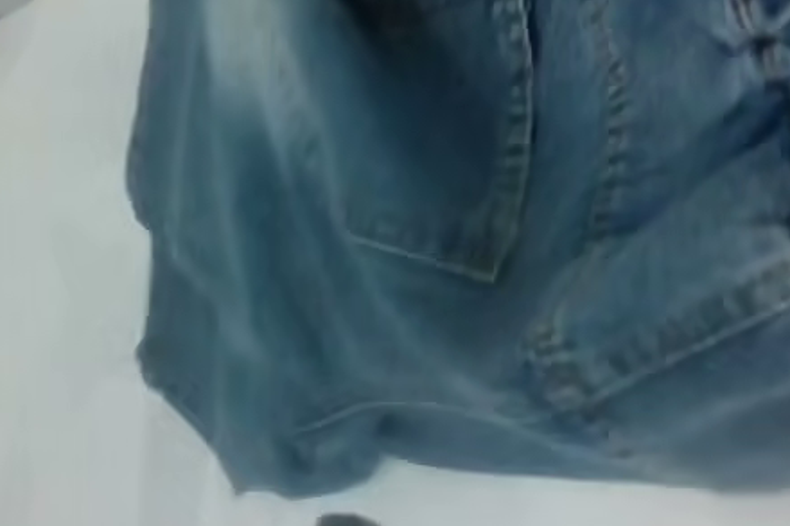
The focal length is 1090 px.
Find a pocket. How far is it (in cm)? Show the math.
Pixel: (433, 171)
Endpoints: (360, 104), (532, 120)
Span in the image = sqrt((532 - 360)^2 + (120 - 104)^2) = 173 px
Physical span: about 5.5 cm
Distance = focal length * physical span / span in the image = 1090 * 5.5 / 173 = 34.7 cm
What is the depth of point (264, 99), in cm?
43.0
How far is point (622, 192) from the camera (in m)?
0.299
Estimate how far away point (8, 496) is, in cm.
91.8
